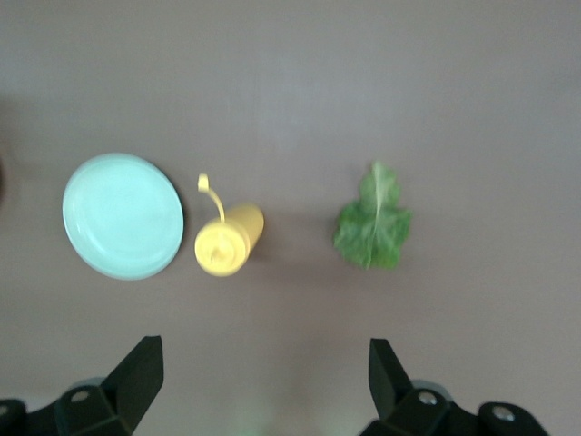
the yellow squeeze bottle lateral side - left
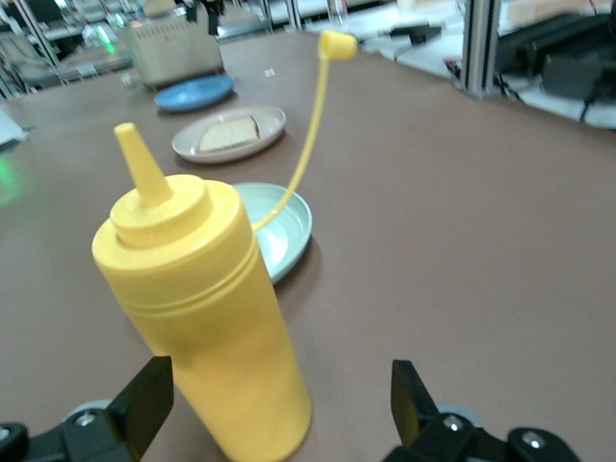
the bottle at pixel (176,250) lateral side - left
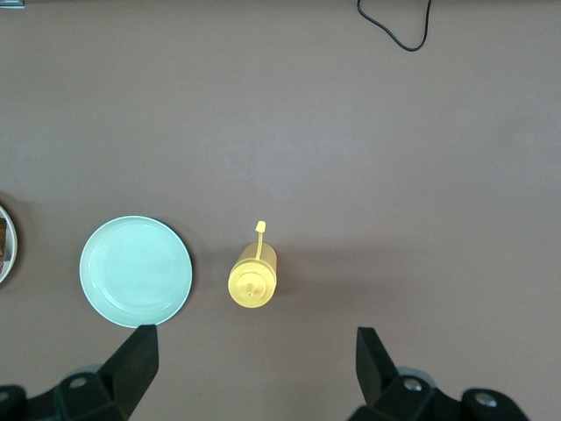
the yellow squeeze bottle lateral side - left
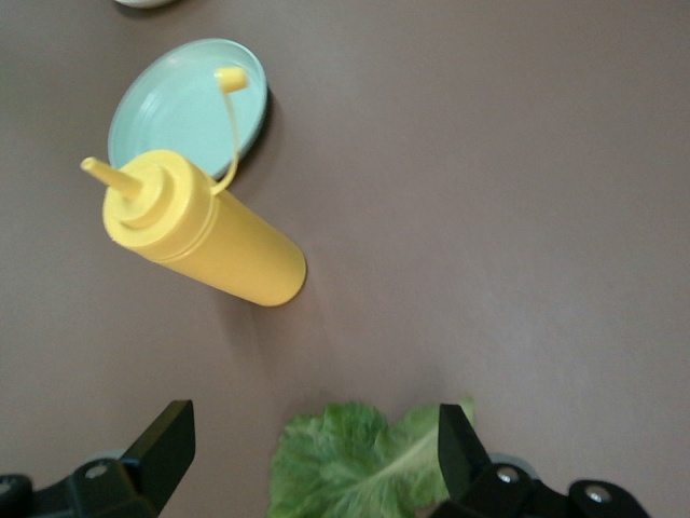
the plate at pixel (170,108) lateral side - left
